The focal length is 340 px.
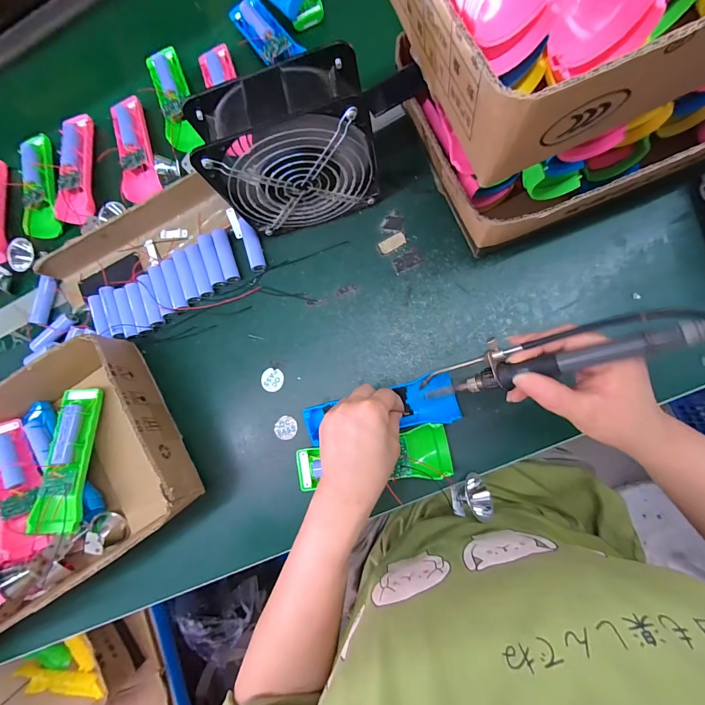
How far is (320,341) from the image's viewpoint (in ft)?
1.287

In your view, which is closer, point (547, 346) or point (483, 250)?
point (547, 346)

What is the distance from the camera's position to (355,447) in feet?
0.892

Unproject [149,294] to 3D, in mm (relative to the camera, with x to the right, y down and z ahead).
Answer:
(-248, -71, 420)

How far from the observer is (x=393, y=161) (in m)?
0.395

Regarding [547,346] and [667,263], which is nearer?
[547,346]

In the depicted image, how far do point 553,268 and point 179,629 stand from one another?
3.467 feet

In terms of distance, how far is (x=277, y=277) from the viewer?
0.410 metres

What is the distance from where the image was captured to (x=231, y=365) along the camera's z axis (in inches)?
16.10

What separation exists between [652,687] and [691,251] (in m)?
0.360

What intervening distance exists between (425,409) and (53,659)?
2.585ft

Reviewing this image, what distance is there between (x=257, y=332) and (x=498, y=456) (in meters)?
0.298

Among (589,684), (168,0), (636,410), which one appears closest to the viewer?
(589,684)

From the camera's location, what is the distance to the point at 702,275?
0.327m

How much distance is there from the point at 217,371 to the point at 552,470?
41.5 centimetres

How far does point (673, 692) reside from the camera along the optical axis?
5.88 inches

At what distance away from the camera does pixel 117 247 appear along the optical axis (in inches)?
17.14

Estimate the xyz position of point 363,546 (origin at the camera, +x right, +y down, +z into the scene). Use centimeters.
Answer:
(1.4, 25.0, 44.3)

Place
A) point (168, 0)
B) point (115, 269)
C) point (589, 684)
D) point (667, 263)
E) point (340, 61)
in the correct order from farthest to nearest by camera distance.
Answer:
point (168, 0)
point (115, 269)
point (667, 263)
point (340, 61)
point (589, 684)

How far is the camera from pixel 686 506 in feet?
0.839

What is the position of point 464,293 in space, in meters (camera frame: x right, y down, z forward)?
(0.120, -0.063, 0.366)

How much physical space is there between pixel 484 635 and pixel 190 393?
37.3 cm

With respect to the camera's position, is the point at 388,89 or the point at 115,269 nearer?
the point at 388,89
